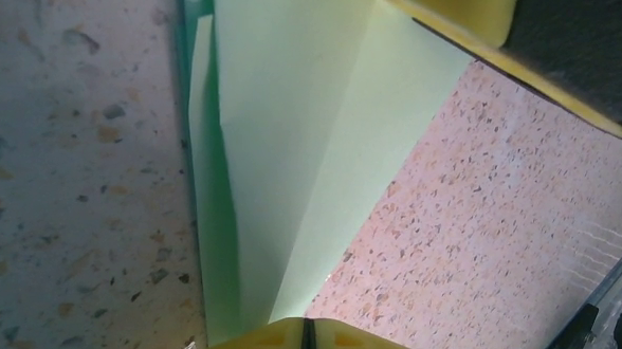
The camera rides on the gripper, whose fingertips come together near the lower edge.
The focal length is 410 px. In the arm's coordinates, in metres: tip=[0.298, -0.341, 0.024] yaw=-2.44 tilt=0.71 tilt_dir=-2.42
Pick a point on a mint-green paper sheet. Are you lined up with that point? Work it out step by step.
Mint-green paper sheet: at (328, 86)
Where the gripper would land, going straight down: (276, 307)
Gap right in the picture ≈ 0.015 m
Gap up in the picture ≈ 0.052 m
Picture right, in the arm's axes = (cos(yaw), sin(yaw)) = (cos(-2.44), sin(-2.44)) = (-0.764, -0.645)
Picture up, in the arm's axes = (-sin(yaw), cos(yaw)) = (0.645, -0.764)
Move = gap right × picture right + gap up × picture up = 0.015 × (-0.764, -0.645) + 0.052 × (0.645, -0.764) = (0.022, -0.049) m
Target = tip + move = (0.298, -0.341) + (0.022, -0.049) = (0.320, -0.390) m
Distance to move = √(0.022² + (-0.049)²) = 0.054 m
Lined up (within 0.02 m)? 0.054 ≥ 0.02, so no
